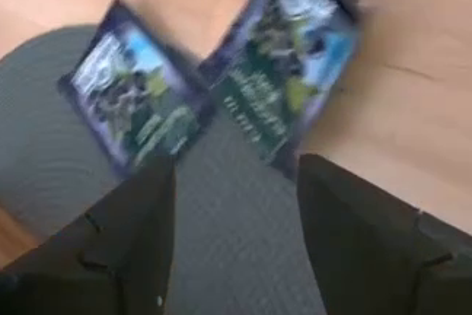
In order to align with the dark sachet located at (274, 67), should the arm translate left or right? Tell me briefly.
From what I can see, right.
From the fingertips, how far forward (along the gripper axis) is the dark sachet located at (274, 67)? Tell me briefly.
It's 62 millimetres.
